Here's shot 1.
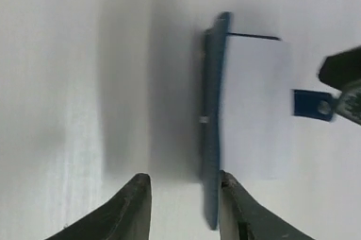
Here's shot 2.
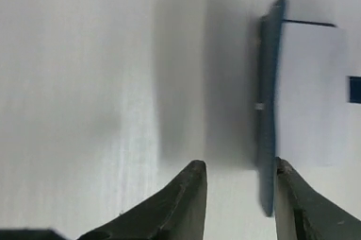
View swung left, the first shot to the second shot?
yes
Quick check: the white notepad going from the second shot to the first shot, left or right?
left
